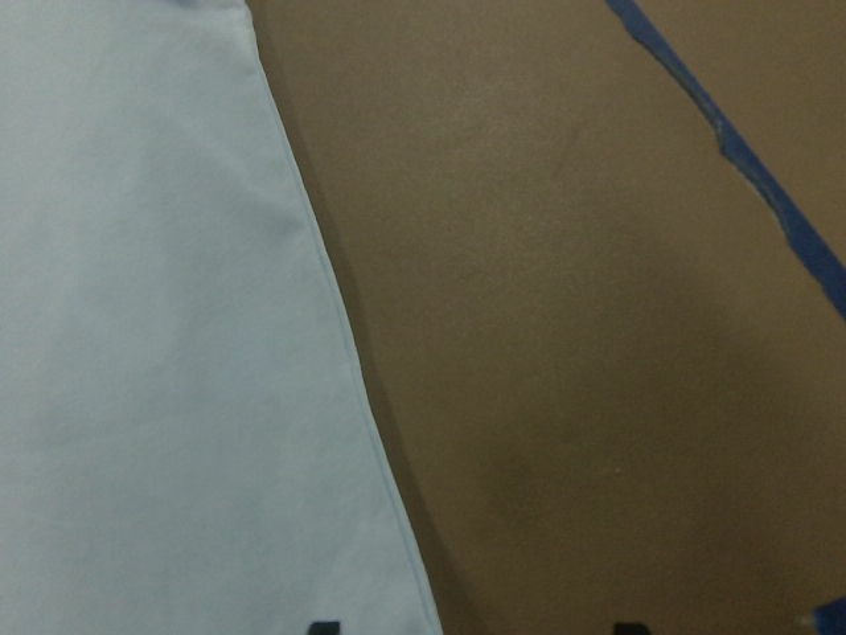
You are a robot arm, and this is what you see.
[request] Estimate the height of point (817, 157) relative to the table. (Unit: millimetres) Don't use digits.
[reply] Zero millimetres
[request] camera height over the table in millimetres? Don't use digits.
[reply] One hundred ninety-six millimetres
